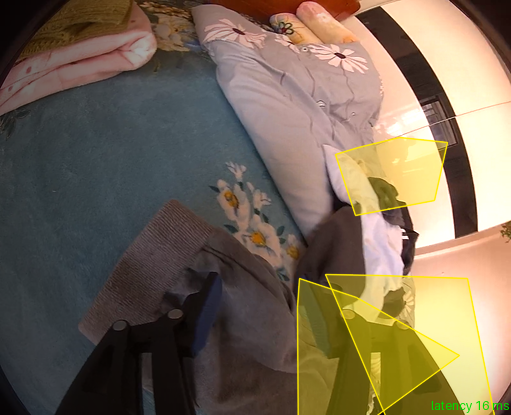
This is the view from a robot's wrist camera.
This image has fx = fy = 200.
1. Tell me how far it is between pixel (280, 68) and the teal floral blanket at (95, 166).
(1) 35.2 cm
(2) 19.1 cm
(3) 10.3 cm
1
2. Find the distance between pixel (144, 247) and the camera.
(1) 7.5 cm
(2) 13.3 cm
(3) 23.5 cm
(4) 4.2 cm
2
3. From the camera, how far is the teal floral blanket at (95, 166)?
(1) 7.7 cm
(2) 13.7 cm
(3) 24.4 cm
2
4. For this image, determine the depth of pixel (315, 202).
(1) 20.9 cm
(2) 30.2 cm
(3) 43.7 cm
2
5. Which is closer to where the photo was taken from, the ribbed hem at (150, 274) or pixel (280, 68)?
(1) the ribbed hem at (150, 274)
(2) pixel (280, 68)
1
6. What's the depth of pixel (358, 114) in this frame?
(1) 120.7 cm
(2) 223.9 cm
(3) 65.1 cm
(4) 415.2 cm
3
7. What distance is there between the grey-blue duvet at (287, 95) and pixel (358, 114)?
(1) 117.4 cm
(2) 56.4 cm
2
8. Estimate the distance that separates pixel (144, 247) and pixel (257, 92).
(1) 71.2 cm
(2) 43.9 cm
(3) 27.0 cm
3
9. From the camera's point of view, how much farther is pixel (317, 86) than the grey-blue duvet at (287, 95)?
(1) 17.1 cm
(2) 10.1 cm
2
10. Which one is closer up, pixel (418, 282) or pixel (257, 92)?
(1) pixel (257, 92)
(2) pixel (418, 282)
1
